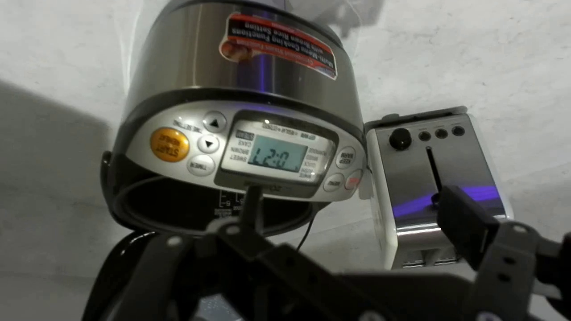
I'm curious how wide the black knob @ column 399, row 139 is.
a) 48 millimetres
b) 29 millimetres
b

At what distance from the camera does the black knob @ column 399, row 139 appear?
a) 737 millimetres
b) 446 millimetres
b

